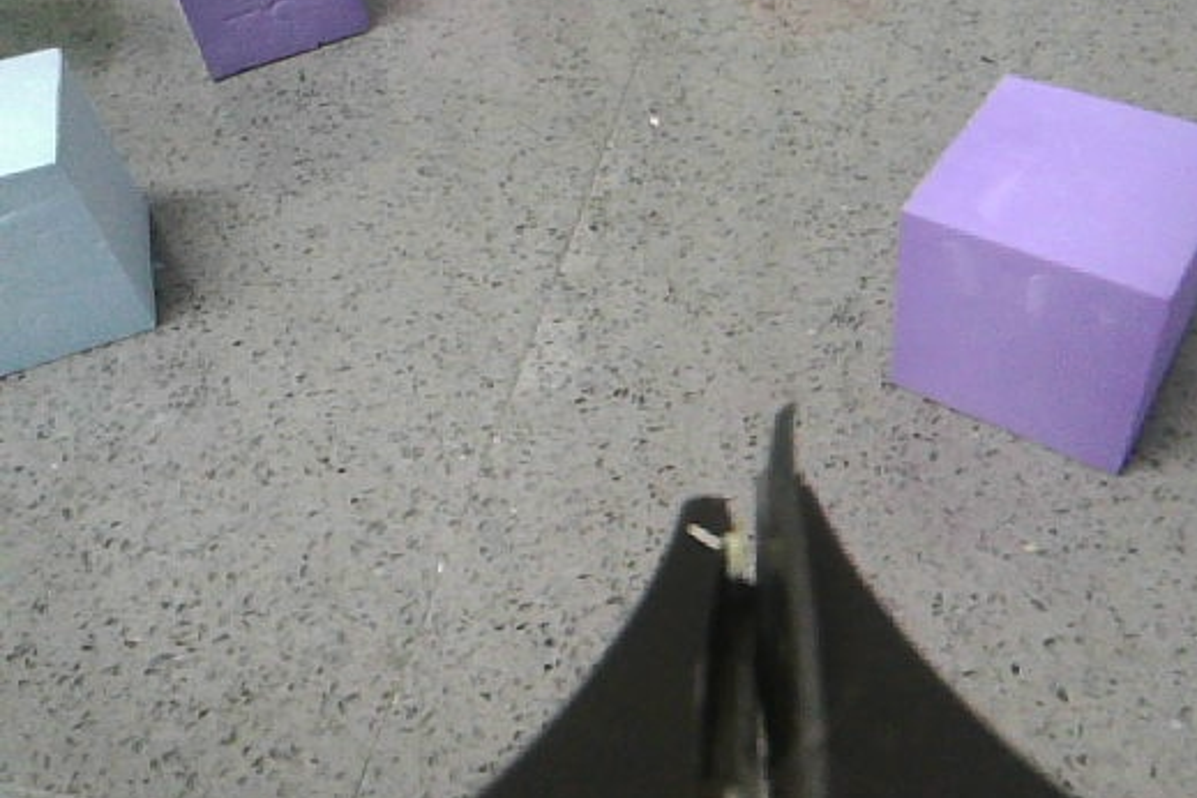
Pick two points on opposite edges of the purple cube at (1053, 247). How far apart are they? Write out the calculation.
Actual span ≈ 8.2 cm
Edge pixels: (983, 418), (1113, 102)
Span in the image = √((1113 - 983)² + (418 - 102)²) = 342 px
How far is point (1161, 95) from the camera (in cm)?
37.5
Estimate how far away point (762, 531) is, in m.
0.103
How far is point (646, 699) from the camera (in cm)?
7.7
